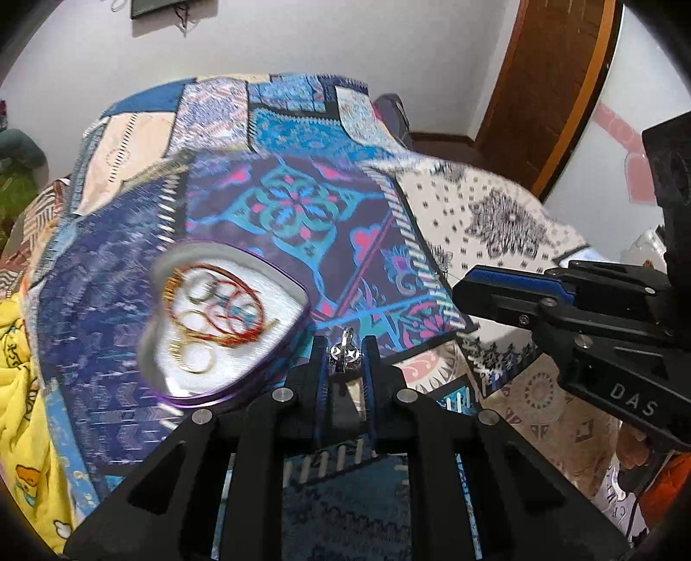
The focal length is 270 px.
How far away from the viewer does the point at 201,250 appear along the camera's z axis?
0.497ft

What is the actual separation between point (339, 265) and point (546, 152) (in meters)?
1.86

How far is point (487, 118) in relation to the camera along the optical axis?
1593 mm

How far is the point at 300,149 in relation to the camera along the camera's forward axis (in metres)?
0.45

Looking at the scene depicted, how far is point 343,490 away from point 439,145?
7.040 feet

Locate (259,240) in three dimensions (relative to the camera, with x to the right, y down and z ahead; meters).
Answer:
(-0.066, -0.028, 0.190)

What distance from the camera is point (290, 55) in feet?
3.16

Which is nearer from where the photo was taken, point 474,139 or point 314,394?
point 314,394

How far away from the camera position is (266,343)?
0.433 ft

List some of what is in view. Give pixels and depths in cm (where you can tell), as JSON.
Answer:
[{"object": "red bracelet", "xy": [225, 307]}, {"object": "purple heart-shaped tin", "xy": [173, 380], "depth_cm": 10.6}, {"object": "silver ring", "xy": [346, 352]}, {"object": "patchwork quilt", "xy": [302, 207], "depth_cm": 20.7}, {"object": "wooden door", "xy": [549, 86]}]

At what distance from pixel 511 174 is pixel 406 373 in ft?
6.62

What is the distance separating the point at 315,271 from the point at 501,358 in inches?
6.12

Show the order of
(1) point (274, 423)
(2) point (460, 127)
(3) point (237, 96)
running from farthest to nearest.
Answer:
(2) point (460, 127) → (3) point (237, 96) → (1) point (274, 423)

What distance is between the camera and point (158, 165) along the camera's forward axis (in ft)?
1.06

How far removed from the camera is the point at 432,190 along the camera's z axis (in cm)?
26.7

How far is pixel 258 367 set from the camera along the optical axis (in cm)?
12.1

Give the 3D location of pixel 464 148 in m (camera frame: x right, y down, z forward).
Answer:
(0.966, -1.070, 1.857)

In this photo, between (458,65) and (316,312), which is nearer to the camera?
(316,312)
